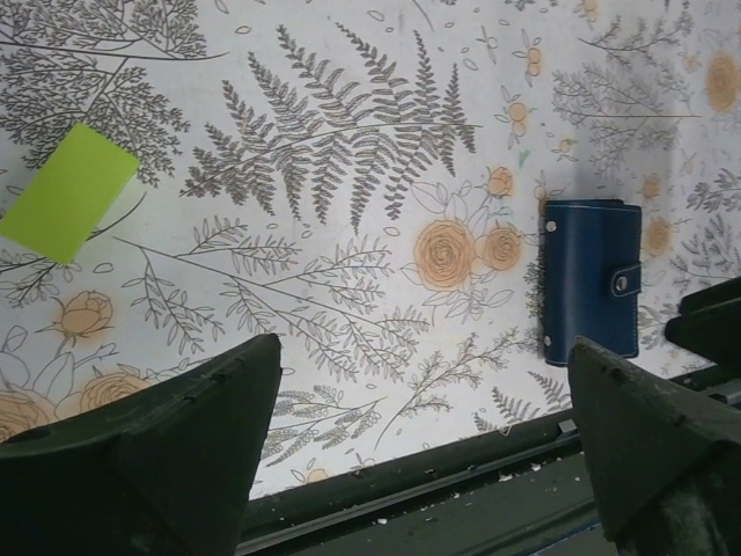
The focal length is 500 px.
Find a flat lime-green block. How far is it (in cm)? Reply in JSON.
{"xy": [68, 190], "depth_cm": 18.5}
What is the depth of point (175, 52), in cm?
20.8
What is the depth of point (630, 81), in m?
0.34
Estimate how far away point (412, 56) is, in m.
0.26
